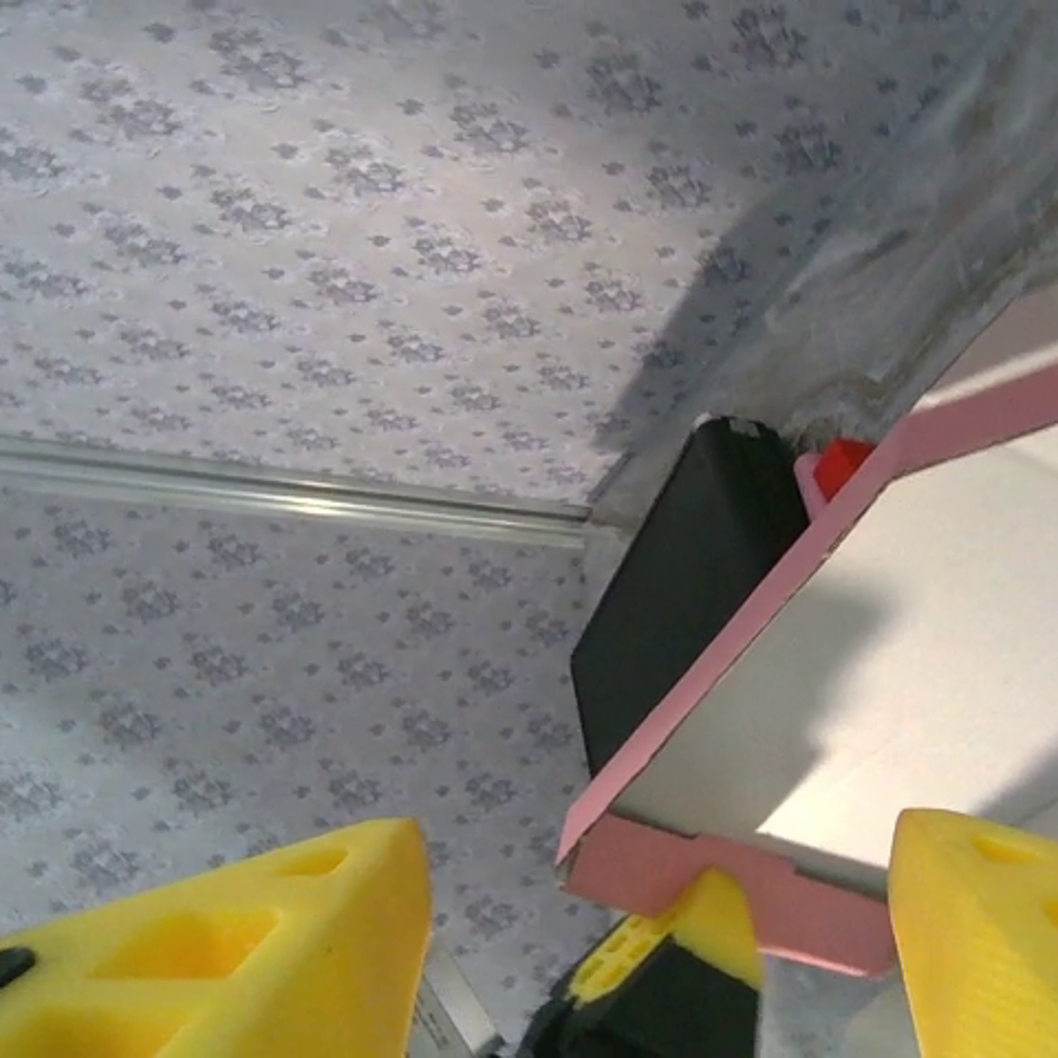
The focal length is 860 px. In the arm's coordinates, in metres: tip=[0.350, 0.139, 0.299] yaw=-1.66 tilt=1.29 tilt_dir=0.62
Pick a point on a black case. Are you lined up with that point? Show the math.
Black case: at (724, 519)
Going straight down, the gripper lands: right of the picture
Error right in the picture ≈ -0.342 m
Error up in the picture ≈ 0.201 m
Picture right, in the arm's axes = (cos(yaw), sin(yaw)) = (cos(-1.66), sin(-1.66)) = (-0.089, -0.996)
Picture up, in the arm's axes = (-sin(yaw), cos(yaw)) = (0.996, -0.089)
Move = error right * picture right + error up * picture up = -0.342 * (-0.089, -0.996) + 0.201 * (0.996, -0.089) = (0.231, 0.323) m
Target = tip + move = (0.350, 0.139) + (0.231, 0.323) = (0.581, 0.462) m
Distance to move = sqrt(0.231^2 + 0.323^2) = 0.397 m
Lined up (within 0.02 m)? 0.397 >= 0.02, so no
